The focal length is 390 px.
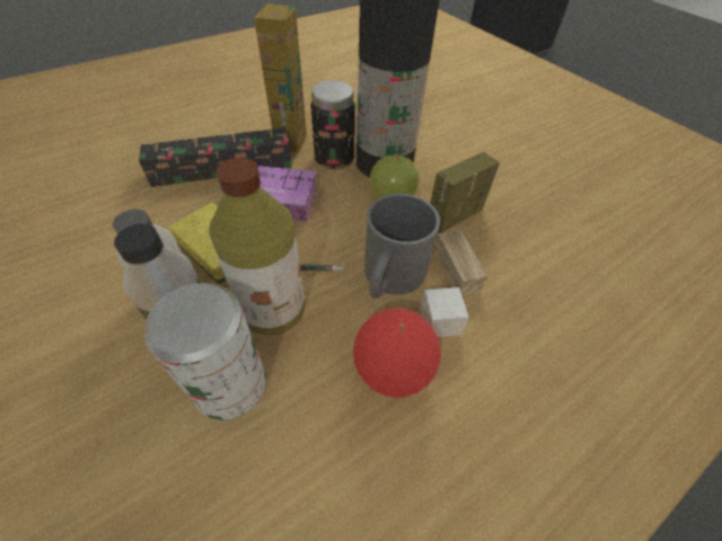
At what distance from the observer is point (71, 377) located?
0.37m

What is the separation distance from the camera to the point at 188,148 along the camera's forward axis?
0.53 meters

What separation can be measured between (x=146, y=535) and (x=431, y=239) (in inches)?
13.39

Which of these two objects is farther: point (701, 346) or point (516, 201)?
point (516, 201)

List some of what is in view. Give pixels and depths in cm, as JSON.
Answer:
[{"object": "box", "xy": [282, 71], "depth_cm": 51.1}, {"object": "can", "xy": [207, 349], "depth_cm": 26.1}, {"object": "jar", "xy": [333, 124], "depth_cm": 52.0}]

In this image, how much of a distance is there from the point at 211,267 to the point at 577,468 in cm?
39.8

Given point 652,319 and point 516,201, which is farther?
point 516,201

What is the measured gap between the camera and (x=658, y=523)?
0.31 metres

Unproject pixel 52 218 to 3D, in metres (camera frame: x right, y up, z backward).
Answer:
(-0.395, 0.067, -0.503)

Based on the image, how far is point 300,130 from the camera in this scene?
0.59 m

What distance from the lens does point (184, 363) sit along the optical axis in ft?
0.85

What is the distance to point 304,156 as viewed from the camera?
60.2 cm

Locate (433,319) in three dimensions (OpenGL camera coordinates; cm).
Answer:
(7.1, -4.8, -38.1)

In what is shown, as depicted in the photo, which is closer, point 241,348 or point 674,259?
point 241,348

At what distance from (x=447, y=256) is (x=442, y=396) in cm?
15.8

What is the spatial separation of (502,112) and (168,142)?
55.2 centimetres

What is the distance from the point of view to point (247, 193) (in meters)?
0.29

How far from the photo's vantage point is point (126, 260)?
0.949ft
